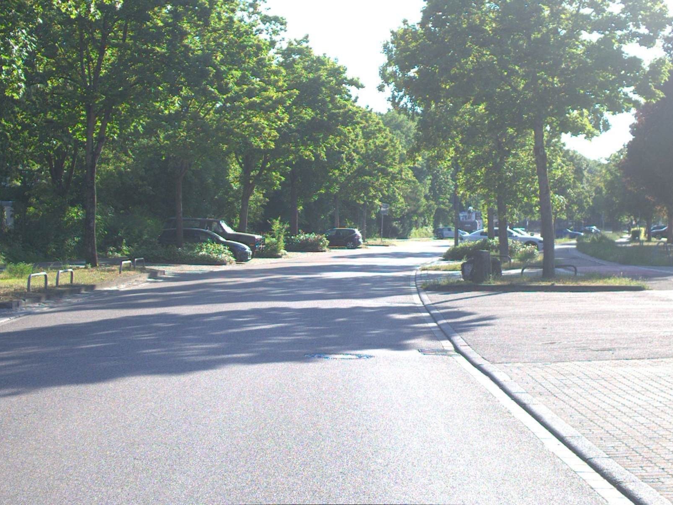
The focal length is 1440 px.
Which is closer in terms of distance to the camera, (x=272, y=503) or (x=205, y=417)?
(x=272, y=503)

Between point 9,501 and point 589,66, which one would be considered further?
point 589,66

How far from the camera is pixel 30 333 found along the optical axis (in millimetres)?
22184

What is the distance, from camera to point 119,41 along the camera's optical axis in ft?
149

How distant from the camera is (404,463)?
951cm

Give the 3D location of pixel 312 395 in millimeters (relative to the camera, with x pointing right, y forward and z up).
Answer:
(-222, 13342, -1311)

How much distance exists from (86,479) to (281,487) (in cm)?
119

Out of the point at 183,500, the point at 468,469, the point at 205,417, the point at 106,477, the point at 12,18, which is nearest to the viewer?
the point at 183,500

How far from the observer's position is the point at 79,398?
1288cm

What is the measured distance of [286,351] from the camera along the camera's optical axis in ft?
59.9

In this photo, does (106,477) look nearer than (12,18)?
Yes

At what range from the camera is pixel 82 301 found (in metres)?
30.4

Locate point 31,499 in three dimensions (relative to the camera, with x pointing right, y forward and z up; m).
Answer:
(-1.70, 8.01, -1.36)

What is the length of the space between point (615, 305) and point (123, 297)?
1119 centimetres

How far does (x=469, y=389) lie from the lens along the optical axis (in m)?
14.1

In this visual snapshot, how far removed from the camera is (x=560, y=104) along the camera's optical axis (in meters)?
34.7

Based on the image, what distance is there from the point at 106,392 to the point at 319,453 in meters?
4.00

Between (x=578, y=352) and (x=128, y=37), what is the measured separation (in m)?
30.2

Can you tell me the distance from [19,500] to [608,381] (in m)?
8.06

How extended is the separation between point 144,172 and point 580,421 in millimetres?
65802

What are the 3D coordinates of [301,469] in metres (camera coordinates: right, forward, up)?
(-0.22, 9.20, -1.38)

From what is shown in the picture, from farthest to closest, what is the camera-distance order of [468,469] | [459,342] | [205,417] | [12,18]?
1. [12,18]
2. [459,342]
3. [205,417]
4. [468,469]

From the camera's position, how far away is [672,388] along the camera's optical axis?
45.8ft
